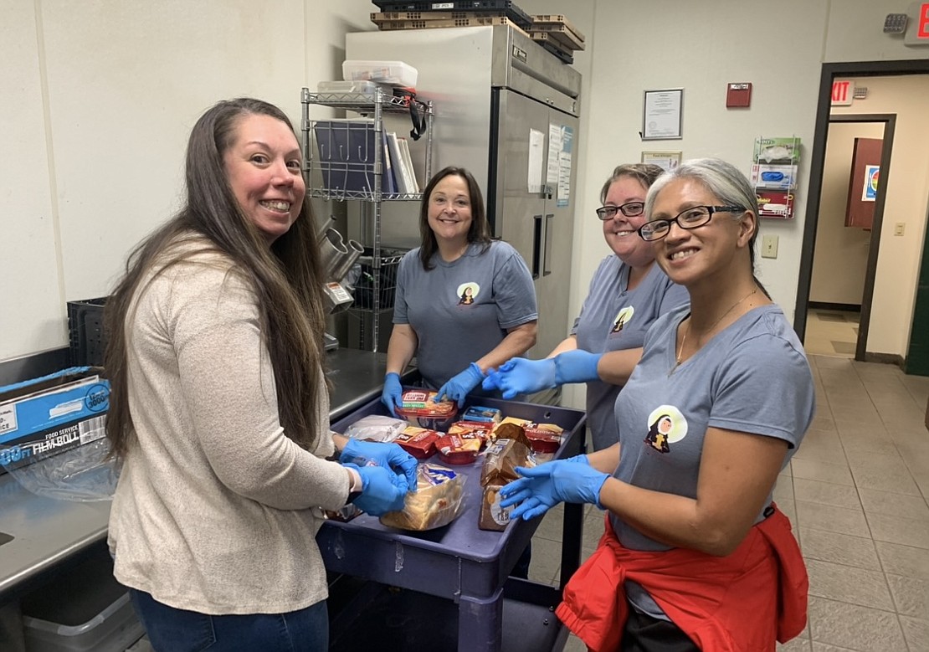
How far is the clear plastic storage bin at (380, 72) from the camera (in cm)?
272.9
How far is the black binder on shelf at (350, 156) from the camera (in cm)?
262.5
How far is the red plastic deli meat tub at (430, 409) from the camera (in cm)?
193.7
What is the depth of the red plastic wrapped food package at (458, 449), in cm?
165.0
